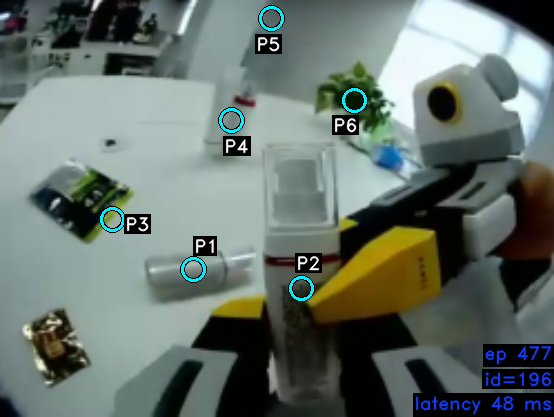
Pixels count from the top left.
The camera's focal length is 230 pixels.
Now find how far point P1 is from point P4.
~297mm
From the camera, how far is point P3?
~244mm
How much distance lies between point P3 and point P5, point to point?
~3655mm
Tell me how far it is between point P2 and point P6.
~1047mm
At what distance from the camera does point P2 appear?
~83mm
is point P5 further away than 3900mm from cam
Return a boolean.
false
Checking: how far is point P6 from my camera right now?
~934mm
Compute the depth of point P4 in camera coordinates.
~414mm
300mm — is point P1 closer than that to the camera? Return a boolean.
true
